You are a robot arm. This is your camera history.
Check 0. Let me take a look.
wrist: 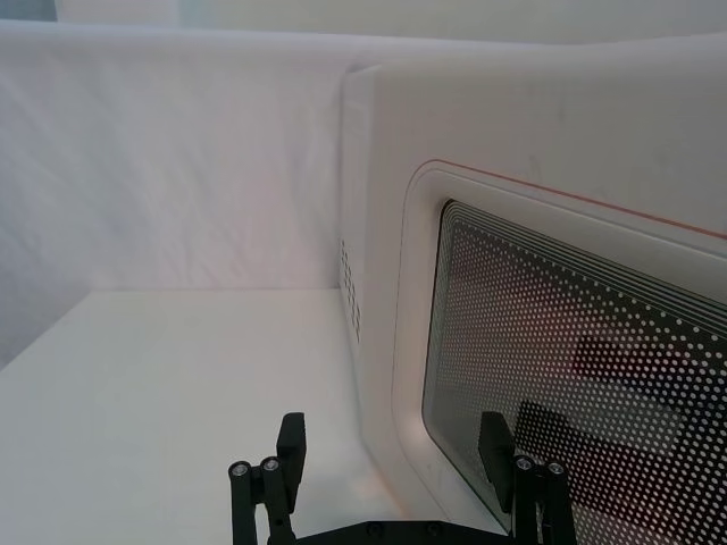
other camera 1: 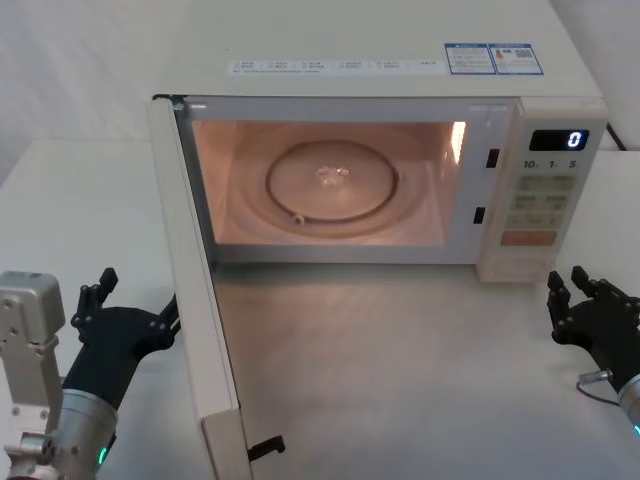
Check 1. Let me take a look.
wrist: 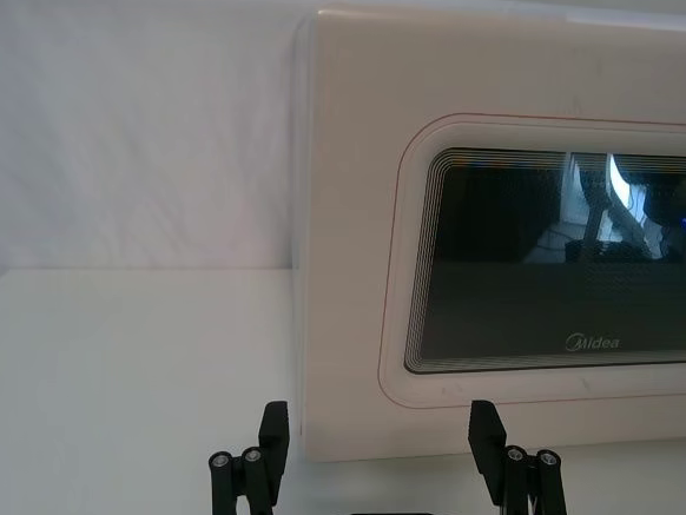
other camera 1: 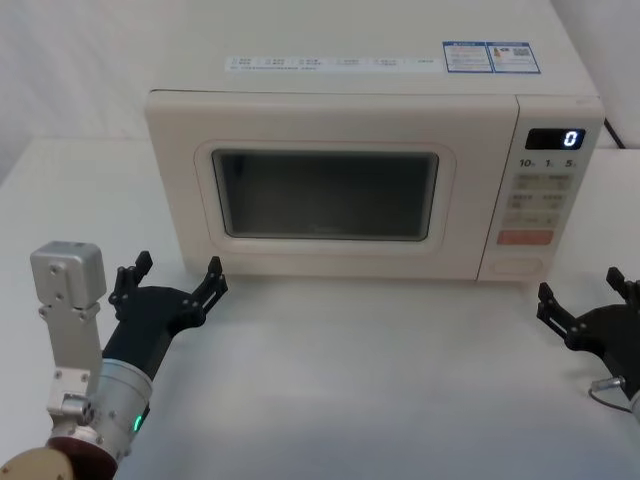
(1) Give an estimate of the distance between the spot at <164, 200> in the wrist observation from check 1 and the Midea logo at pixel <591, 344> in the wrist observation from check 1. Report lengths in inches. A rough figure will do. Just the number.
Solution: 17
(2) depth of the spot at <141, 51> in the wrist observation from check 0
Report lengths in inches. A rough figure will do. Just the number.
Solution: 18
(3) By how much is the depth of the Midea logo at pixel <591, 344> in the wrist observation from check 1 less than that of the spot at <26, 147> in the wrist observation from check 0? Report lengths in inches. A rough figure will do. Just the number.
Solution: 8
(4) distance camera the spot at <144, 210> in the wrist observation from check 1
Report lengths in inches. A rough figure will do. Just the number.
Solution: 20
